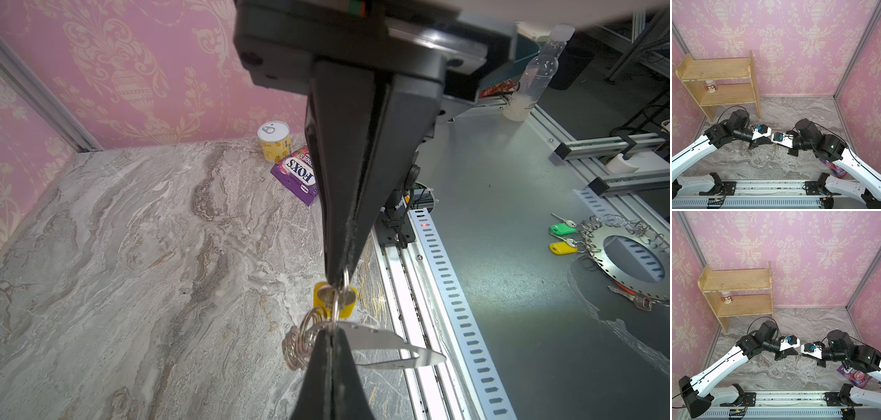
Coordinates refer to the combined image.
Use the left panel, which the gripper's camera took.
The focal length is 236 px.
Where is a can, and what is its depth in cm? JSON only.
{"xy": [274, 140], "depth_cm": 53.5}
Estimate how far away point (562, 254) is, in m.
0.43
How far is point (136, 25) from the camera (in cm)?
49.0
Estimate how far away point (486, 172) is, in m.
0.55
